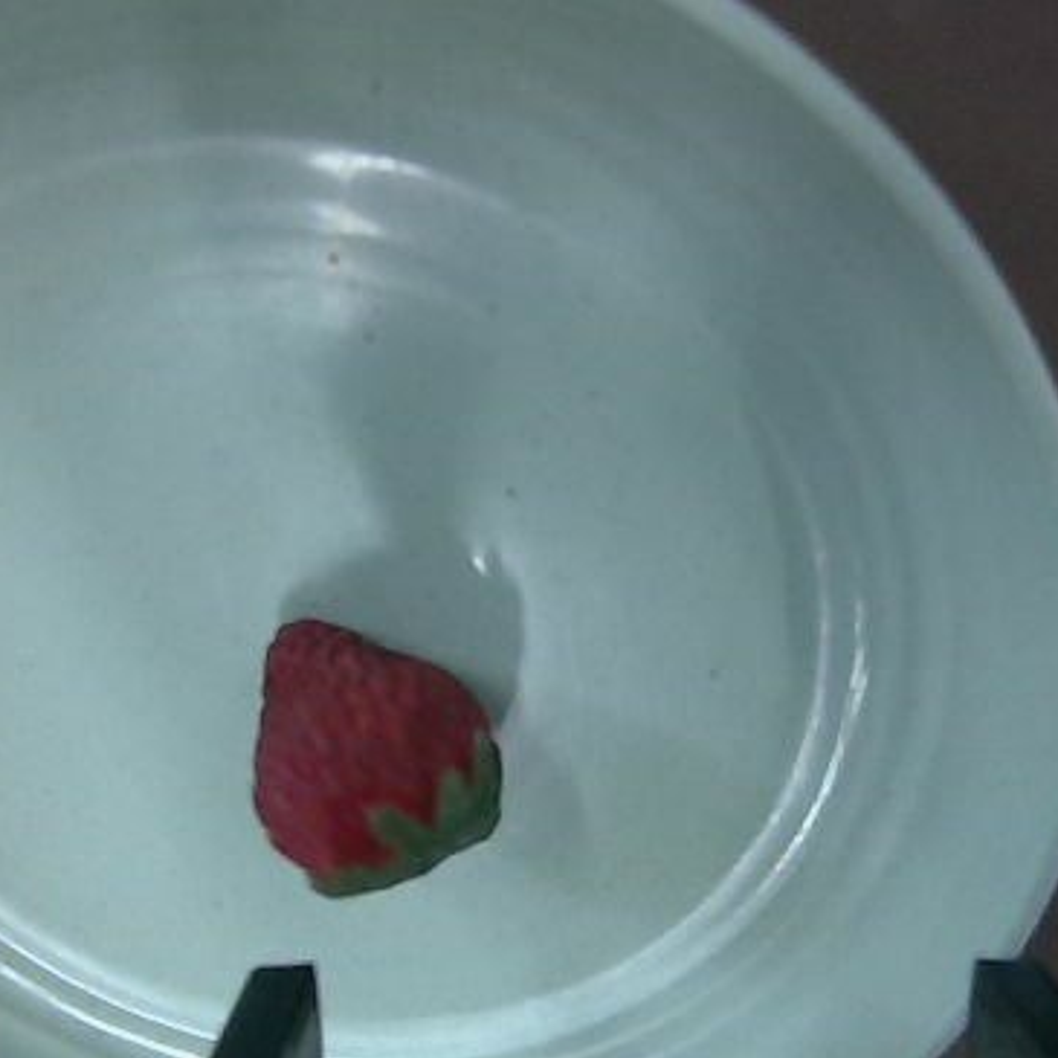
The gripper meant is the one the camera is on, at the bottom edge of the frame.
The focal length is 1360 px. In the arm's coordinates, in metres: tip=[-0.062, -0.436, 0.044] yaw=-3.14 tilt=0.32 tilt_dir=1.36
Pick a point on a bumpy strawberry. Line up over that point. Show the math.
Bumpy strawberry: pixel (372, 752)
Where the gripper would land: (652, 819)
Gap right in the picture ≈ -0.036 m
Gap up in the picture ≈ 0.021 m
Picture right, in the arm's axes = (cos(yaw), sin(yaw)) = (cos(-3.14), sin(-3.14)) = (-1.000, -0.002)
Picture up, in the arm's axes = (-sin(yaw), cos(yaw)) = (0.002, -1.000)
Move = gap right × picture right + gap up × picture up = -0.036 × (-1.000, -0.002) + 0.021 × (0.002, -1.000) = (0.036, -0.021) m
Target = tip + move = (-0.062, -0.436) + (0.036, -0.021) = (-0.026, -0.457) m
Length of the move = √(0.036² + (-0.021)²) = 0.042 m
Already lined up (within 0.02 m)? 0.042 ≥ 0.02, so no
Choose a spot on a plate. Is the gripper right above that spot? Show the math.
Plate: pixel (56, 346)
Where the gripper would land: (652, 819)
Gap right in the picture ≈ -0.073 m
Gap up in the picture ≈ 0.069 m
Picture right, in the arm's axes = (cos(yaw), sin(yaw)) = (cos(-3.14), sin(-3.14)) = (-1.000, -0.002)
Picture up, in the arm's axes = (-sin(yaw), cos(yaw)) = (0.002, -1.000)
Move = gap right × picture right + gap up × picture up = -0.073 × (-1.000, -0.002) + 0.069 × (0.002, -1.000) = (0.073, -0.069) m
Target = tip + move = (-0.062, -0.436) + (0.073, -0.069) = (0.011, -0.505) m
Length of the move = √(0.073² + (-0.069)²) = 0.100 m
Lined up (within 0.02 m)? 0.100 ≥ 0.02, so no
